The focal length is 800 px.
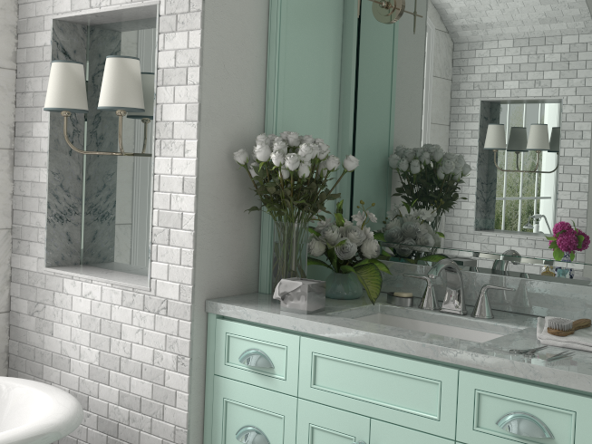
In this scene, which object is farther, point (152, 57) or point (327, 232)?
point (152, 57)

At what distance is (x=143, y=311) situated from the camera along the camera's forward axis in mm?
3149

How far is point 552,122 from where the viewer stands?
2.89 meters

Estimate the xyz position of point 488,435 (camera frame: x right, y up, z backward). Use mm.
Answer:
(549, -609, -2312)

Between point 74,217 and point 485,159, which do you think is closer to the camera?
point 485,159

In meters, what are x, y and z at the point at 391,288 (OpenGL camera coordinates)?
(0.39, -0.28, -3.34)

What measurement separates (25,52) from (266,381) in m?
1.90

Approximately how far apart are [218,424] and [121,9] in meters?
1.66

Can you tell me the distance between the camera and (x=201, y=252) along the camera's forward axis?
2988 mm

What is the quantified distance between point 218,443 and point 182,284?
0.60 m

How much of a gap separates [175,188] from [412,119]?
39.5 inches

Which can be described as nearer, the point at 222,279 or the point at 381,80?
the point at 222,279

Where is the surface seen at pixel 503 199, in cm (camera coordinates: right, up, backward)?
(78, 8, -302)

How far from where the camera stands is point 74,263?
3.67 meters

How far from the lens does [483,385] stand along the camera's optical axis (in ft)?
7.59

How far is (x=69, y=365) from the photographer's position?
3.46m

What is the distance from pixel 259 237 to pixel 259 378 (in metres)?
0.61

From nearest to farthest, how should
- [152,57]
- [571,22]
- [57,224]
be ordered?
[571,22] < [152,57] < [57,224]

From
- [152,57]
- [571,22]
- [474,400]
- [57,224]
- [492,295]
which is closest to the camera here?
[474,400]

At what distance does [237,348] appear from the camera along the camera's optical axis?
2937 millimetres

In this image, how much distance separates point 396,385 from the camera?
251 centimetres

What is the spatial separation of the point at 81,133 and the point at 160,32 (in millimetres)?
816

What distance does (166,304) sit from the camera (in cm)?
306
